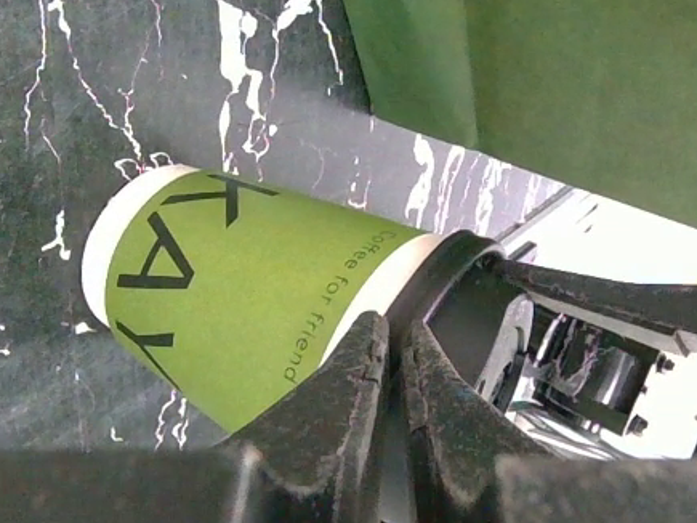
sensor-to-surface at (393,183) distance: 36.1 cm.
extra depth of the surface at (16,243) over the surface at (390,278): 3.4 cm.
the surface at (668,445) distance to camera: 45.0 cm.
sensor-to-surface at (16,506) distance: 3.3 cm.
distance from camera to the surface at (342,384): 10.2 cm.
